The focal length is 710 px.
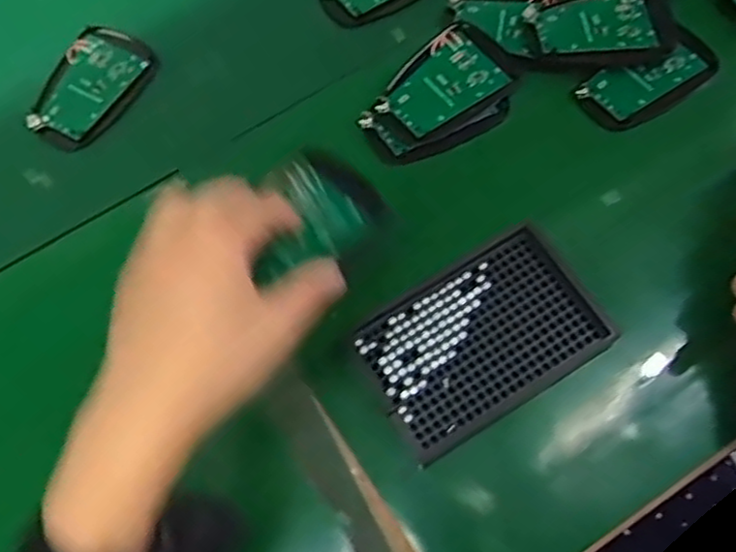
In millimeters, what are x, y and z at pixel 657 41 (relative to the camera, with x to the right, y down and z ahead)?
(197, -160, 487)

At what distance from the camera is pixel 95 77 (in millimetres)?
511

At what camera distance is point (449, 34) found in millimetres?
496

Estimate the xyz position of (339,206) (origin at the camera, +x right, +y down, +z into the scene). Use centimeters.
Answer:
(-1.4, -3.5, 35.8)

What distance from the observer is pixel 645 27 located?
0.49 m

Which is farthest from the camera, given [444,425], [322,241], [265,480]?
[265,480]

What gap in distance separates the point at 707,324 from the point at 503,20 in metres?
0.25

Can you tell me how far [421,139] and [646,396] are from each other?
0.22m

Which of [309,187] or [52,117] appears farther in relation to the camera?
[52,117]

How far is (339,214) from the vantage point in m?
0.36

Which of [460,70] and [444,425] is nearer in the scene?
[444,425]

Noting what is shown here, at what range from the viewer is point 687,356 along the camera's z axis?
0.44m

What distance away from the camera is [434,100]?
0.48 m

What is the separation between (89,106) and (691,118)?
1.374ft

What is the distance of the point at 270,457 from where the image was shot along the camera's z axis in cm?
44.3

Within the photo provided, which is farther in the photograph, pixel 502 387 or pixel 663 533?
pixel 663 533

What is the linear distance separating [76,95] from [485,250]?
310mm

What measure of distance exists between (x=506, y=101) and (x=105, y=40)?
0.976ft

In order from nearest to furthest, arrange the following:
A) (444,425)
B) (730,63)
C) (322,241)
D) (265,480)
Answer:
(322,241)
(444,425)
(265,480)
(730,63)

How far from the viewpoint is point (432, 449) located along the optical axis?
0.40 m

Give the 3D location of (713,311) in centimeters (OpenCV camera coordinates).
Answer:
(20.7, 2.1, 42.4)

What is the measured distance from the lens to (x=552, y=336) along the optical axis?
1.369ft

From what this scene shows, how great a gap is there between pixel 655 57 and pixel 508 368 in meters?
0.25
